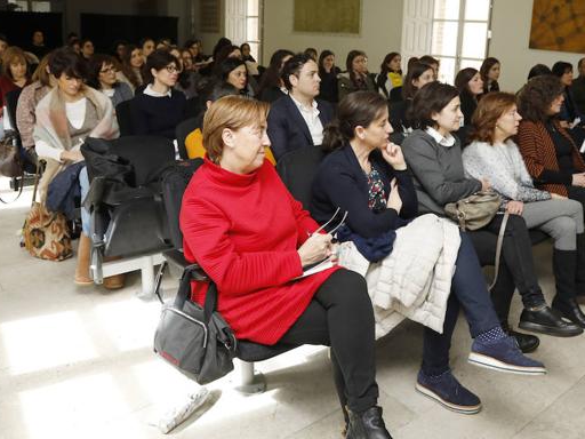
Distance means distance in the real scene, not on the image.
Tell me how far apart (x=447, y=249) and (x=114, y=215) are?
155 cm

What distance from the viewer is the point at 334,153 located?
2.57m

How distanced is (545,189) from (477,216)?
35.5 inches

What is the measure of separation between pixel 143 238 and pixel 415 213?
1316mm

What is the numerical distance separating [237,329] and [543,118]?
2.38 meters

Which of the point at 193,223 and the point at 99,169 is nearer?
the point at 193,223

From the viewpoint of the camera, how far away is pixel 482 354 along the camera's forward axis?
7.68 ft

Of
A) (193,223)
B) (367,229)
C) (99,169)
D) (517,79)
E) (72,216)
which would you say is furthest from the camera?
(517,79)

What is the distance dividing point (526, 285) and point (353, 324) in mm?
1192

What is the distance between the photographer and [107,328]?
3074mm

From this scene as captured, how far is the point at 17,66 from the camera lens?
18.1 feet

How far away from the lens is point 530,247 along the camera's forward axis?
292 cm

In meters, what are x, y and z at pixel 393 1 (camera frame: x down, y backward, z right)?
(-3.25, -9.95, 1.51)

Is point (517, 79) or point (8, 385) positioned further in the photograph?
point (517, 79)

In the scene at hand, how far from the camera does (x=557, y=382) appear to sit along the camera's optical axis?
8.83 feet

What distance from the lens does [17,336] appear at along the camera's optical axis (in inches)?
117

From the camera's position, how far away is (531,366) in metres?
2.31

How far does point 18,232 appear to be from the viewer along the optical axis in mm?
4391

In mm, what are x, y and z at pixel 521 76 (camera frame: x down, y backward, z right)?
(-1860, -8611, 2971)

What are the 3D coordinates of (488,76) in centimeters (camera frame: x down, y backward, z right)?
(-149, -690, 203)

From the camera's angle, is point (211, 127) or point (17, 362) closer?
point (211, 127)

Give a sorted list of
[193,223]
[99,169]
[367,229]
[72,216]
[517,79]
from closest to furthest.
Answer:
[193,223] → [367,229] → [99,169] → [72,216] → [517,79]

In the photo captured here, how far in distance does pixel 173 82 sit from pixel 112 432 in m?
2.56
